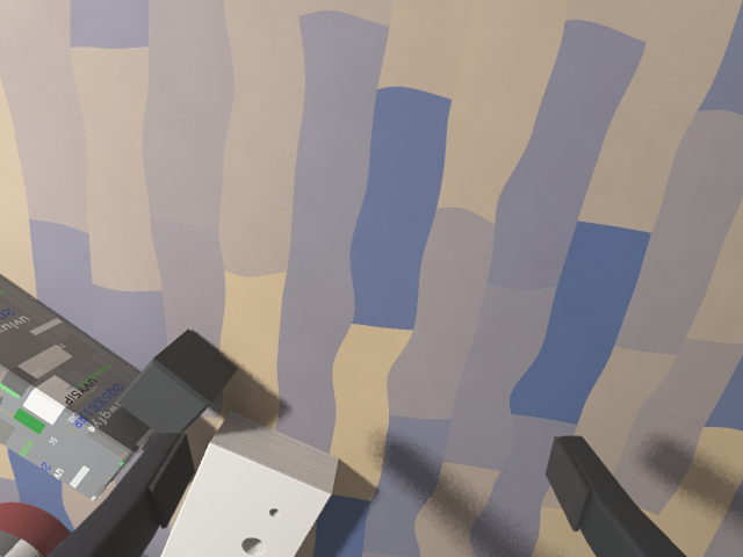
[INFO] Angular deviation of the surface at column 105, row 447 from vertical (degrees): 90°
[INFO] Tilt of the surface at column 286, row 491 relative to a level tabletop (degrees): 0°
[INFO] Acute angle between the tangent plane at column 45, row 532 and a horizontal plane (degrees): 90°
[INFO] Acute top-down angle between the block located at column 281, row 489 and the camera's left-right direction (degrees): 64°
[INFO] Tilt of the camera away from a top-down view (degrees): 18°
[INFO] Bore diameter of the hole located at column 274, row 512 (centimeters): 0.5 cm
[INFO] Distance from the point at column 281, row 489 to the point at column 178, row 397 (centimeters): 5.9 cm
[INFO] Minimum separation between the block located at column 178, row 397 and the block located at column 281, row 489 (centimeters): 1.1 cm
